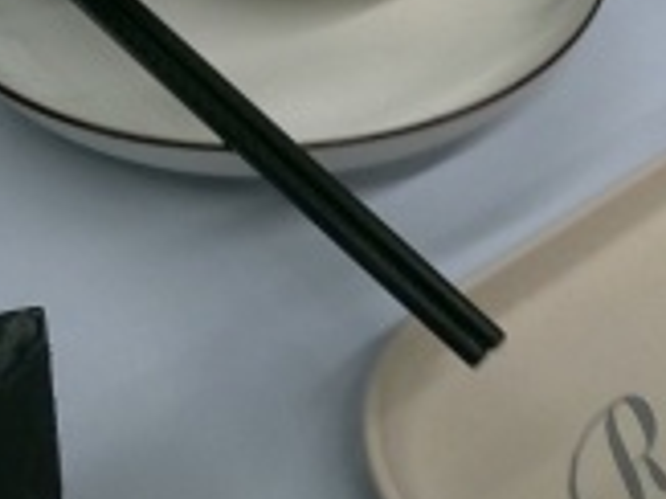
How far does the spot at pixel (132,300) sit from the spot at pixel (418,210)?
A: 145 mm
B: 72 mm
B

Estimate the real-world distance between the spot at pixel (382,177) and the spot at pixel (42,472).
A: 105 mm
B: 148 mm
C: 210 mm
B

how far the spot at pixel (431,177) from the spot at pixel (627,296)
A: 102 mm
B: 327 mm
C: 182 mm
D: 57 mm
D

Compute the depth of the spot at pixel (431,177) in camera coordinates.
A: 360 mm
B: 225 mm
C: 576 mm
B

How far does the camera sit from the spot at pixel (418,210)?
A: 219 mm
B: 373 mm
A

